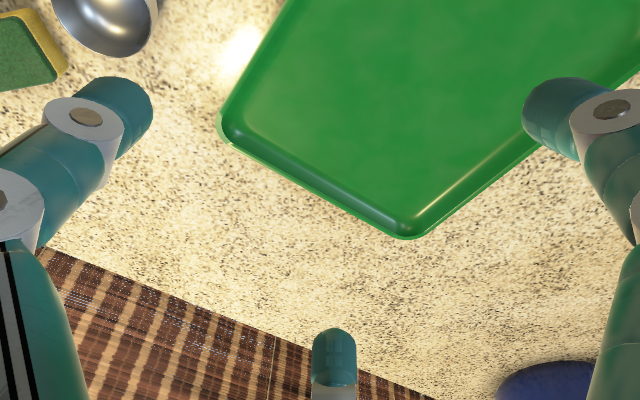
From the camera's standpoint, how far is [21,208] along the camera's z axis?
0.07 meters

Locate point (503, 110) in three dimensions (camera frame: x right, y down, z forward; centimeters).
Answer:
(19.8, -9.7, 45.4)

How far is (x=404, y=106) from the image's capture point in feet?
1.50

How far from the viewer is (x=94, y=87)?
104 mm

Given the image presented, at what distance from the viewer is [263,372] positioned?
130.6cm

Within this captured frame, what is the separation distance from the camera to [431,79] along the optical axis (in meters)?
0.43

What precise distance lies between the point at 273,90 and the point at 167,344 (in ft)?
3.21

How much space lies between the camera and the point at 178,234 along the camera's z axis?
61.3cm

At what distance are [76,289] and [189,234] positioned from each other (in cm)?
72.1

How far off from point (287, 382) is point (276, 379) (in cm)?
7.6

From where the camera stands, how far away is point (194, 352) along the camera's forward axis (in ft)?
4.00

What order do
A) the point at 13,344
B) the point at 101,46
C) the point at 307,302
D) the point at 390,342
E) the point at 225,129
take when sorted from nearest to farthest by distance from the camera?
the point at 13,344
the point at 101,46
the point at 225,129
the point at 307,302
the point at 390,342

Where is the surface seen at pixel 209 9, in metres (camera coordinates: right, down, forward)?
(-0.105, -0.182, 0.400)

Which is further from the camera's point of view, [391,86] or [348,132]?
[348,132]

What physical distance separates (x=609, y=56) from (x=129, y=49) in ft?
1.52

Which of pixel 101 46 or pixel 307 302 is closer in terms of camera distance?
pixel 101 46

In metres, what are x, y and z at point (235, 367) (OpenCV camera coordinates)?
(-0.255, 0.505, 1.267)

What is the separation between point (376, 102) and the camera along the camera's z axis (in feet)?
1.49

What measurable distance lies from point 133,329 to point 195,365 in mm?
200

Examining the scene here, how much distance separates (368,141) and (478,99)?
12.6cm

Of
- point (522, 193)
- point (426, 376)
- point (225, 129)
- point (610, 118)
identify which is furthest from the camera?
point (426, 376)

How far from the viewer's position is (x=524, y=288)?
0.66 meters

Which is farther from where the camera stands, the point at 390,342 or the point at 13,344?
the point at 390,342
